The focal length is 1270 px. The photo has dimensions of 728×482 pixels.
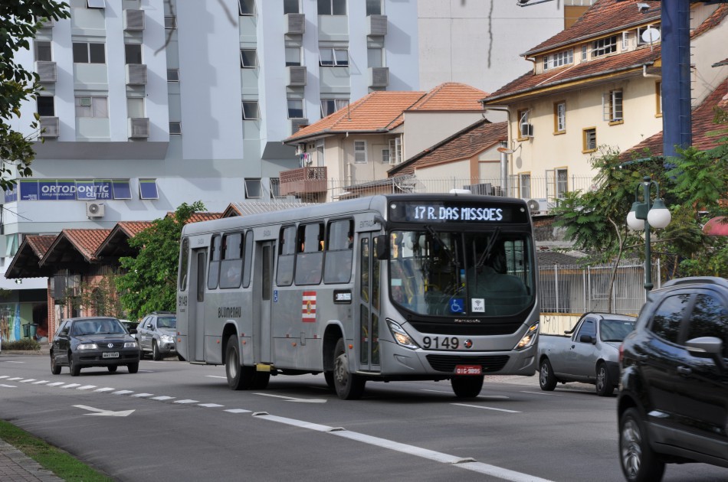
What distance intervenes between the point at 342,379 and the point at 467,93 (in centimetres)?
5470

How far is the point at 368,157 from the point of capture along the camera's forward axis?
240 ft

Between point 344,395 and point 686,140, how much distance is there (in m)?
18.6

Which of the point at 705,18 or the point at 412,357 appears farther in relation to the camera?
the point at 705,18

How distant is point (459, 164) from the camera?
62312 mm

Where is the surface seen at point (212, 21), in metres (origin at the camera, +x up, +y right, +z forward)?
(13.60, -9.34, 78.50)

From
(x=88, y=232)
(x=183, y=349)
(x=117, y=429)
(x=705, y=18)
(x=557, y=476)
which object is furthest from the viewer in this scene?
(x=88, y=232)

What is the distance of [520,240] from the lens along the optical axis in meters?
19.6

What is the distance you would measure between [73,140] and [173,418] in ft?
193

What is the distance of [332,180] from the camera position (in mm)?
71812

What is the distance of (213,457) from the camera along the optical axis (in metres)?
13.2

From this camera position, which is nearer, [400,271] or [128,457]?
[128,457]

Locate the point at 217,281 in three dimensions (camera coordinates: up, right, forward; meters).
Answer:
(-0.79, -2.89, 25.08)

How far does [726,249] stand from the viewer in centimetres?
2777

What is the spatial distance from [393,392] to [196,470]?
1047cm

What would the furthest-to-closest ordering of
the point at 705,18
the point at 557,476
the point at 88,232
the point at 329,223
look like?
1. the point at 88,232
2. the point at 705,18
3. the point at 329,223
4. the point at 557,476

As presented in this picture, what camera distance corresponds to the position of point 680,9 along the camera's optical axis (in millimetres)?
35125

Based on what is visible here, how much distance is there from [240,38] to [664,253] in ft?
172

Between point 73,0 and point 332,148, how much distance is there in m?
17.9

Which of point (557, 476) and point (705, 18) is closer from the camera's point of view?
point (557, 476)

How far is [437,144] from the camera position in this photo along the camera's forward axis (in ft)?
223

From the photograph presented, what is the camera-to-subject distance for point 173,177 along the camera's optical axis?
7906 cm

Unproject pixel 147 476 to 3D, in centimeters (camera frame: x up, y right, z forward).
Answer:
(-223, -205, 1202)
